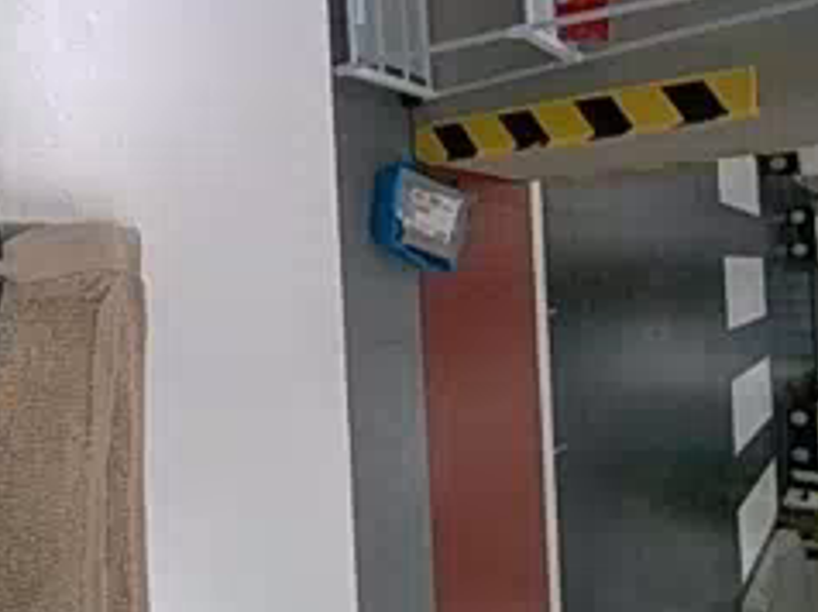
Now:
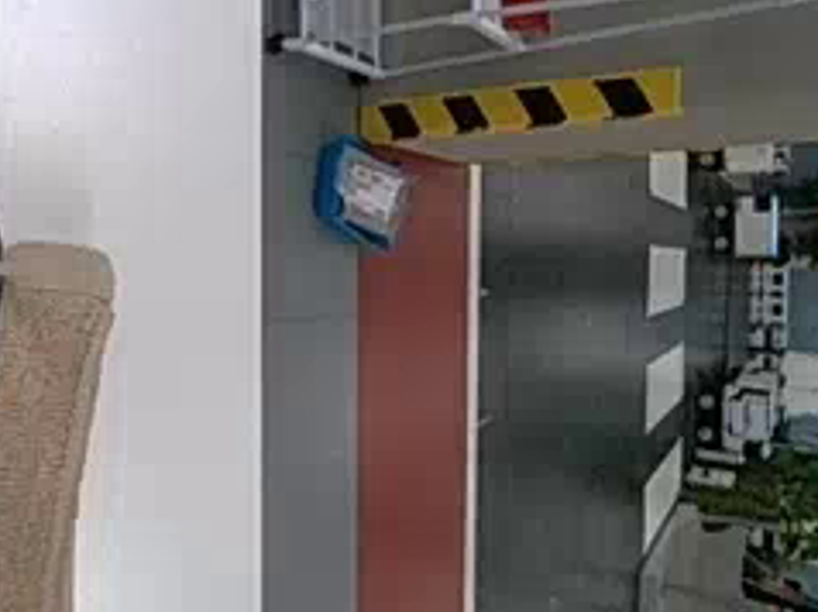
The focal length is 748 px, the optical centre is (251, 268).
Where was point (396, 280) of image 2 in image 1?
[461, 303]
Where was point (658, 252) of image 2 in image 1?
[733, 262]
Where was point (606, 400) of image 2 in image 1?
[689, 421]
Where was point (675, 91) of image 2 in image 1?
[751, 91]
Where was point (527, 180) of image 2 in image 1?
[589, 194]
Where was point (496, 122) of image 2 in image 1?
[556, 135]
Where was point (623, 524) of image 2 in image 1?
[718, 553]
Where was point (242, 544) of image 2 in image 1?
[331, 595]
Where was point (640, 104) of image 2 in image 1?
[713, 108]
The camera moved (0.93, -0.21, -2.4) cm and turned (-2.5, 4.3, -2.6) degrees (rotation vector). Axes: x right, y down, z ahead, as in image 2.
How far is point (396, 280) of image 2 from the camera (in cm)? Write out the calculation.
Same point in image 1: (461, 303)
Lens distortion: small
Corrected for the turn = (461, 303) rotated by (2.5, -4.3, 2.6) degrees = (400, 278)
Parallax in x = 400 - 396 = 4 px, too small to triangulate
Depth ≈ 233.4 cm
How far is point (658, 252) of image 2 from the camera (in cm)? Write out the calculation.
Same point in image 1: (733, 262)
Lens distortion: small
Corrected for the turn = (733, 262) rotated by (2.5, -4.3, 2.6) degrees = (658, 250)
Parallax in y = 250 - 252 = -2 px, too small to triangulate
Depth ≈ 607.3 cm
